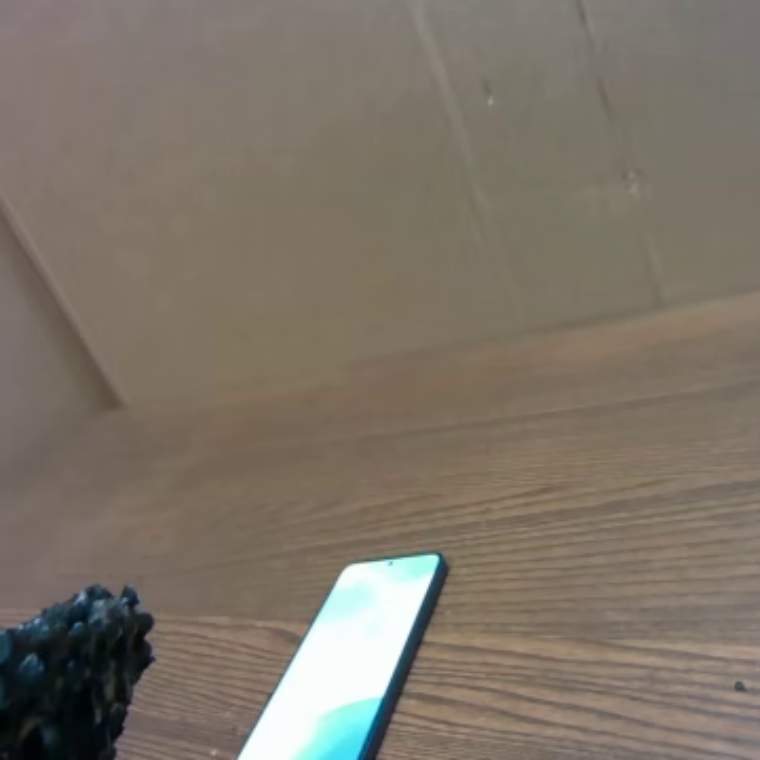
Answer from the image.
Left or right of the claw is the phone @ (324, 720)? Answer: From what I can see, left.
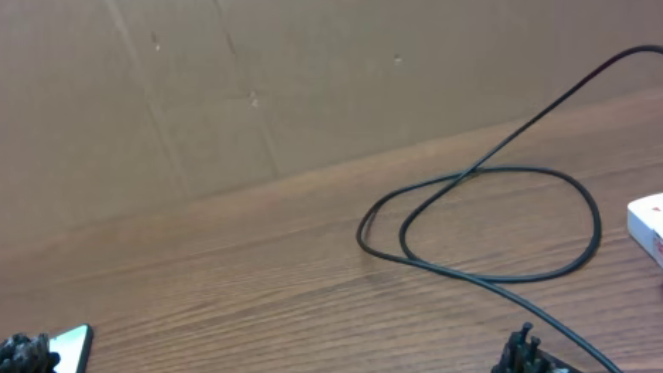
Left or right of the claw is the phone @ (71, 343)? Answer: From what I can see, left.
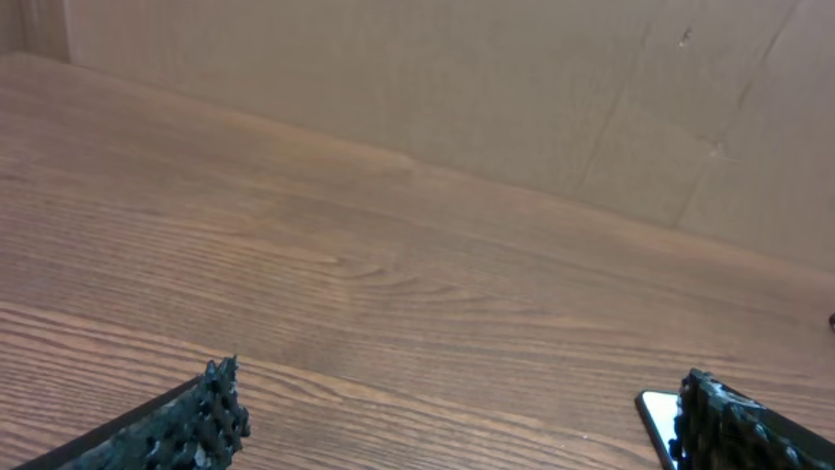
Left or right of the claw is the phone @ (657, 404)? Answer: From what I can see, right.
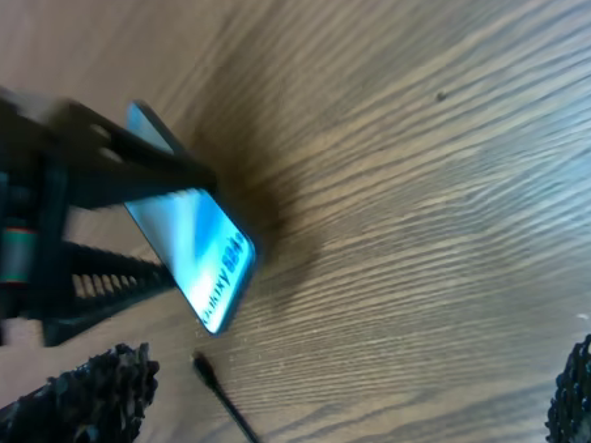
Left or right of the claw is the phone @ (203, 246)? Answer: From what I can see, left.
